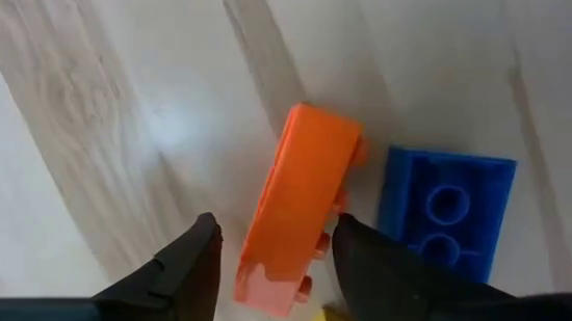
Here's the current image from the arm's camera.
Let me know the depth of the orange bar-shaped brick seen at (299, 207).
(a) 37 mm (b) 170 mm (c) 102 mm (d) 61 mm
c
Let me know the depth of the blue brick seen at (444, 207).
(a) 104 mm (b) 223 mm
a
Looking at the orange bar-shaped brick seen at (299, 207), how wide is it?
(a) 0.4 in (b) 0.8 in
b
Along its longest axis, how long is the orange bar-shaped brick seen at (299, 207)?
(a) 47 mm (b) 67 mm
b
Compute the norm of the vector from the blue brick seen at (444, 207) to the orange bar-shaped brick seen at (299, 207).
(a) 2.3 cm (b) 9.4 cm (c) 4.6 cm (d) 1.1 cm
c
